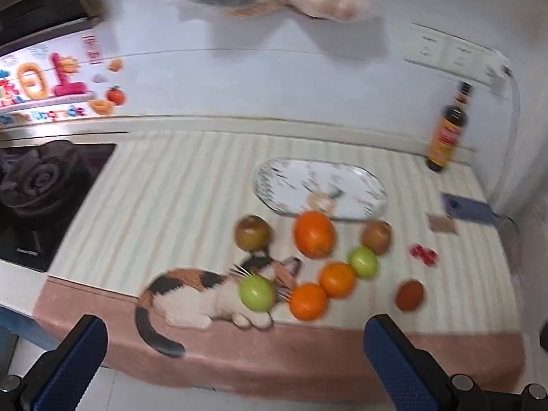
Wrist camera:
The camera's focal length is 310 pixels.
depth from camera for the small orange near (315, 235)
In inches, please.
20.0 inches.
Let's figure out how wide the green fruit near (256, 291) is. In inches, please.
2.2 inches.
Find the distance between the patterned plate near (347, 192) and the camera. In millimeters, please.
632 millimeters.
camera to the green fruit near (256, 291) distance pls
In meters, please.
0.473 meters.
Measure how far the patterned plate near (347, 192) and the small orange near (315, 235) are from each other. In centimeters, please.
18.3 centimeters.
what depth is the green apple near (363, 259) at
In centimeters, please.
49.3 centimeters.
